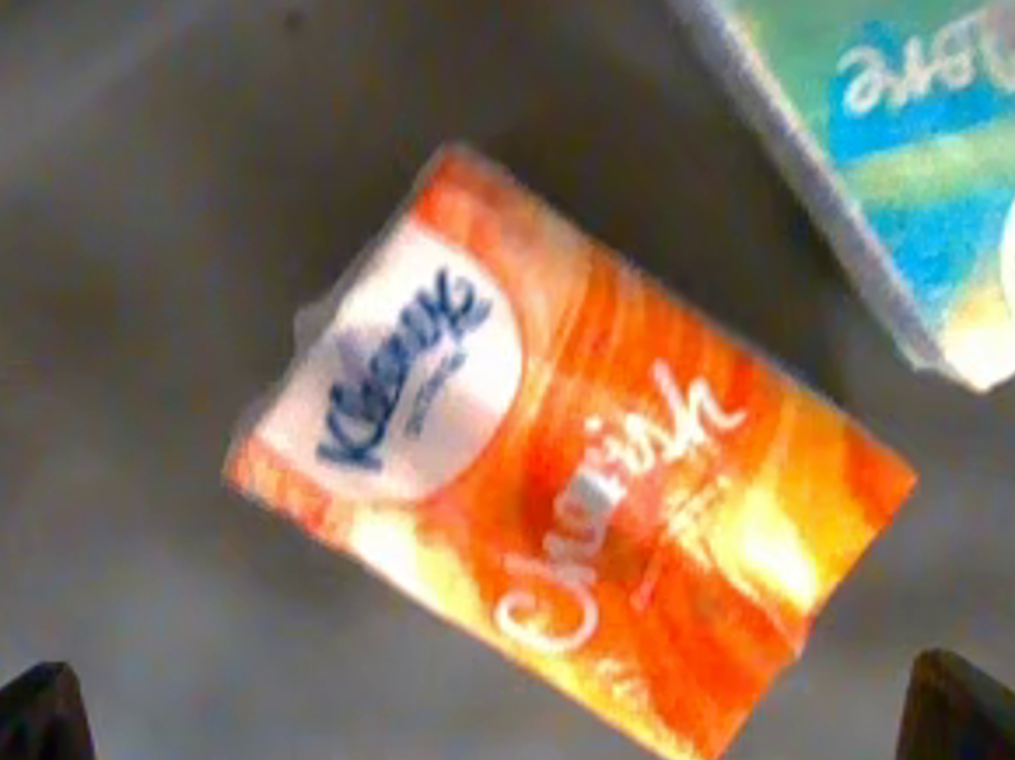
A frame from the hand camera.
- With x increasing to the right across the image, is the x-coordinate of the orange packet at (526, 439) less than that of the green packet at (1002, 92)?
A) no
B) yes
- B) yes
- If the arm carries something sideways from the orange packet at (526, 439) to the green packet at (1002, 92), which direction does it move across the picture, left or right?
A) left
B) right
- B) right
